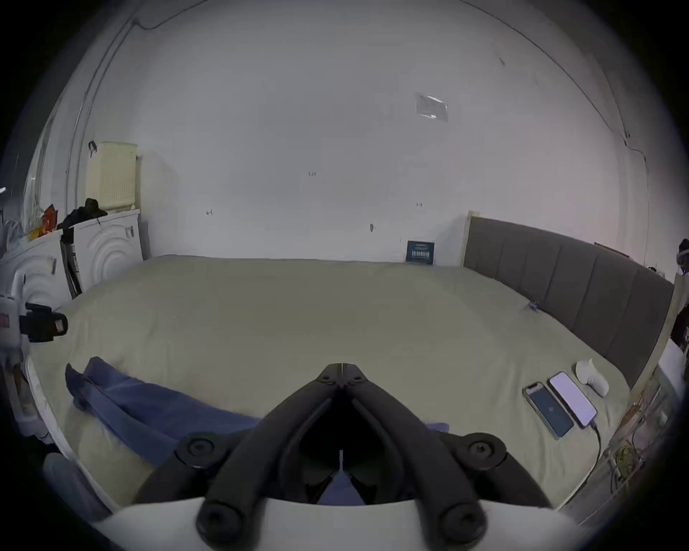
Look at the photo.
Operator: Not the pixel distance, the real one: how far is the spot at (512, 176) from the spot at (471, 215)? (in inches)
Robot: 21.7in
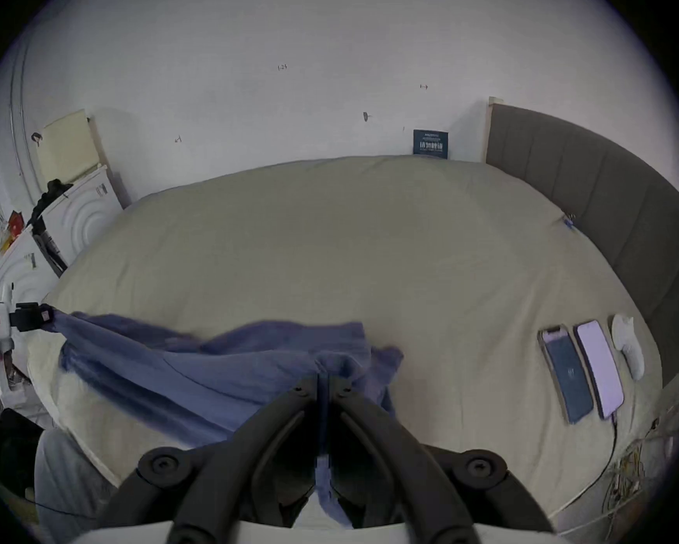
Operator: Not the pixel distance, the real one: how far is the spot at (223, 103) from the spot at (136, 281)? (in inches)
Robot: 36.2in
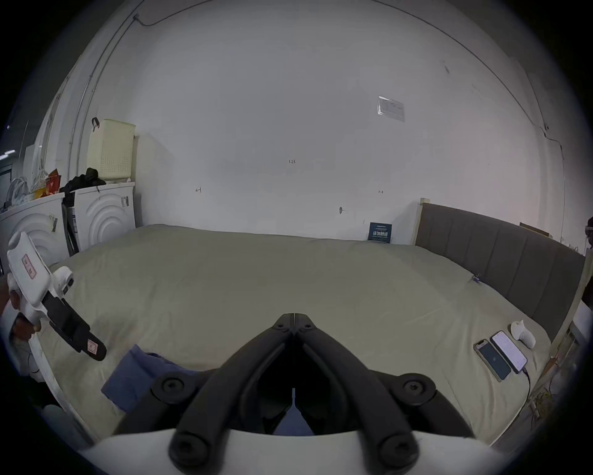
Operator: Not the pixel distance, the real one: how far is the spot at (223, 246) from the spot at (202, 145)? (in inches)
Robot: 30.0in
